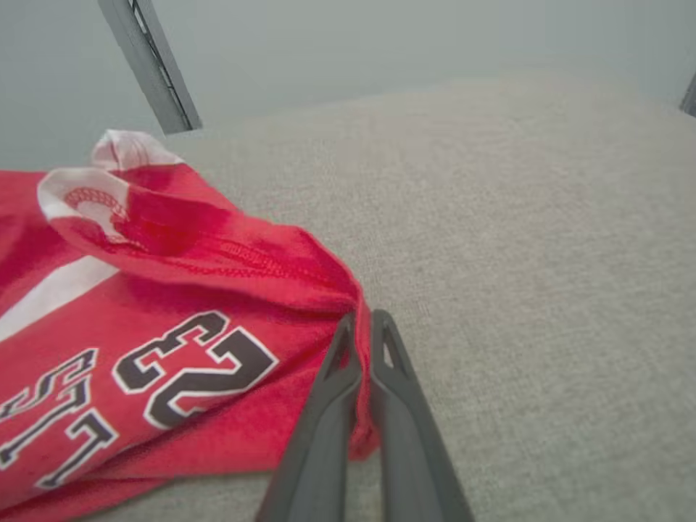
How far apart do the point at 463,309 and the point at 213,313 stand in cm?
9.0

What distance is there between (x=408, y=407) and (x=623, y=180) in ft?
0.63

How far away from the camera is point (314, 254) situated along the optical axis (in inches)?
4.90

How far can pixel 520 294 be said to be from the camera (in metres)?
0.14

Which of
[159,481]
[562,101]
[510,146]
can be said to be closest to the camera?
[159,481]

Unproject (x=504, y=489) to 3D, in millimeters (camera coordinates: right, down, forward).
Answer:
(43, 63, 93)

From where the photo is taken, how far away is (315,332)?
0.365 feet

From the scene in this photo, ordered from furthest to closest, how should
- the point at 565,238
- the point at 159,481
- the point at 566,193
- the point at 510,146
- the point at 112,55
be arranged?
the point at 112,55 → the point at 510,146 → the point at 566,193 → the point at 565,238 → the point at 159,481

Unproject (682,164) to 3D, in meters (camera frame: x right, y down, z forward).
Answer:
(0.187, -0.054, 0.193)

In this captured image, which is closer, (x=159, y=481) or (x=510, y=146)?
(x=159, y=481)

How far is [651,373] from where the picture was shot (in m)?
0.11

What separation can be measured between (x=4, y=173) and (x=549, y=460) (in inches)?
10.04

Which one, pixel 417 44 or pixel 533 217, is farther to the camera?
pixel 417 44

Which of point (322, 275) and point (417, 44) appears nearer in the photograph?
point (322, 275)

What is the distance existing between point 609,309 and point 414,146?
15.2cm

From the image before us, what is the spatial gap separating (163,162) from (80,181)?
84 mm

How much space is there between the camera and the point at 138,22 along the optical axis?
0.53 m

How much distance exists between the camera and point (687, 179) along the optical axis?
18.3cm

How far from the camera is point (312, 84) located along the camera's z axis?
61.4cm

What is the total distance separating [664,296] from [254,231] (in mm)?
157

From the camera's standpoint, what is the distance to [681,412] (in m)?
0.10

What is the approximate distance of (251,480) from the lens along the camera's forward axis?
10.0 centimetres

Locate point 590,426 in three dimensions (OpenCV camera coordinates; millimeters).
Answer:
(73, 50, 101)
